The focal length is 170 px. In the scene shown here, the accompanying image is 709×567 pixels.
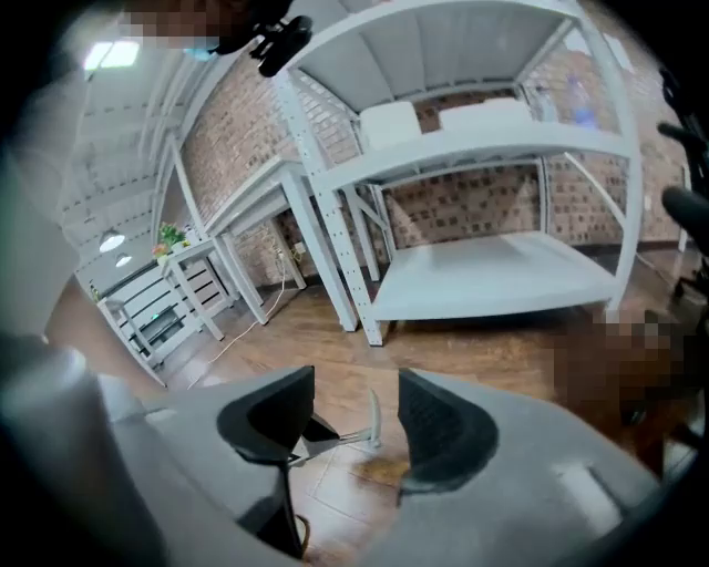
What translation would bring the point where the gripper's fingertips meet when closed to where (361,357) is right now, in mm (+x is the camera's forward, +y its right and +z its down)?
(507, 25, 226)

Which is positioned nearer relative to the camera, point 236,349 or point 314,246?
point 314,246

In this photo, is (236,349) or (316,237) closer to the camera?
(316,237)

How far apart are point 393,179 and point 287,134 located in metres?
0.841

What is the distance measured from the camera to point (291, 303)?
1271mm

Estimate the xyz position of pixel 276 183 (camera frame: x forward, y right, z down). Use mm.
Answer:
(506, -284, -358)

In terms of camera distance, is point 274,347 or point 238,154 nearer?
point 274,347

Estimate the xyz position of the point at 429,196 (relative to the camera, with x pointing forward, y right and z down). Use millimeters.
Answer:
(828, 403, -491)

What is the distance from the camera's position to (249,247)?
1.572m

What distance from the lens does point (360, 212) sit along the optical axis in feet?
3.194

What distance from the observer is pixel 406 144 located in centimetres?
29.3

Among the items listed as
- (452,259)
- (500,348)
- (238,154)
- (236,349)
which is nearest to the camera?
(500,348)

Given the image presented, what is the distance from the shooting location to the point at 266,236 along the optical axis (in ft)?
4.621

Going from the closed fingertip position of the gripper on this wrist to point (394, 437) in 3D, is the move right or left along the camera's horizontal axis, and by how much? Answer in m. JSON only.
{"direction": "right", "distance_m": 0.103}

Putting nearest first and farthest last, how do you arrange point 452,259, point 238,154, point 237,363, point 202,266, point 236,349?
point 452,259
point 237,363
point 236,349
point 238,154
point 202,266

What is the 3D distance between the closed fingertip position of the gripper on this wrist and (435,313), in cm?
44.6

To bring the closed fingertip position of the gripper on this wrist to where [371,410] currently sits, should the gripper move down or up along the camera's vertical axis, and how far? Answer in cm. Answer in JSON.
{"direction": "down", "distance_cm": 31.0}

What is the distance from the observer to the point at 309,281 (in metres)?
1.480

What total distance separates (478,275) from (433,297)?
199 mm

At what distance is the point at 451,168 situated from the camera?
0.675 meters

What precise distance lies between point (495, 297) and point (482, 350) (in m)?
0.192

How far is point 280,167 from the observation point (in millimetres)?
466

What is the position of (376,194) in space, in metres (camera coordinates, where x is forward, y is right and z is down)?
(0.882, 0.109, -0.514)

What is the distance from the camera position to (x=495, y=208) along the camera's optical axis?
71.8 cm

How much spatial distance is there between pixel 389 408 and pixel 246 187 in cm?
89.5

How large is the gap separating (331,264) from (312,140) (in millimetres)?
421

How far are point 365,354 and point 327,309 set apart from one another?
476 mm
